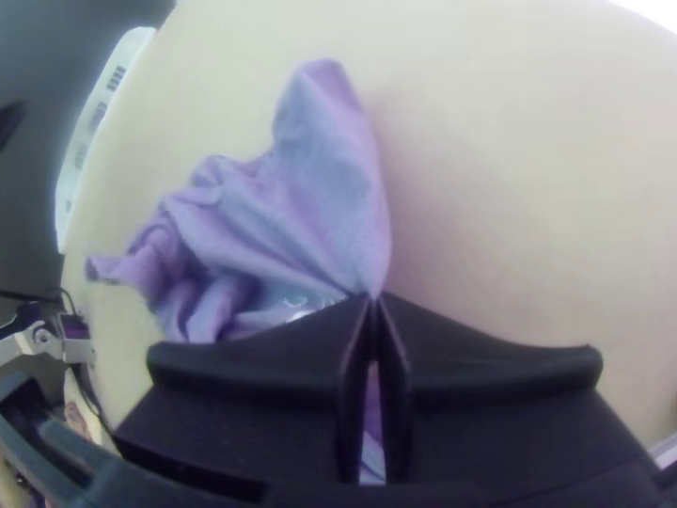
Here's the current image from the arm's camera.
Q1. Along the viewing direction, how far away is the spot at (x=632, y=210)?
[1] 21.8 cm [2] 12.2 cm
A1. 2

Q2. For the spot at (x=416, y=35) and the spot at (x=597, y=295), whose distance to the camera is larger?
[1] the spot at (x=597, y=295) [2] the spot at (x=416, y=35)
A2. 2

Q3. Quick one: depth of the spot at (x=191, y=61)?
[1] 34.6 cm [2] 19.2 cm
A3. 1

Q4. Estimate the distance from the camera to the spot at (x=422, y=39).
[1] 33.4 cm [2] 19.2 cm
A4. 2

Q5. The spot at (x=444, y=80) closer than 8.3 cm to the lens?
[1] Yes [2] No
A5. 2

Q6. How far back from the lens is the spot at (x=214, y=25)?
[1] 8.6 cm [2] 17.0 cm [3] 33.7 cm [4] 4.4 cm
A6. 3

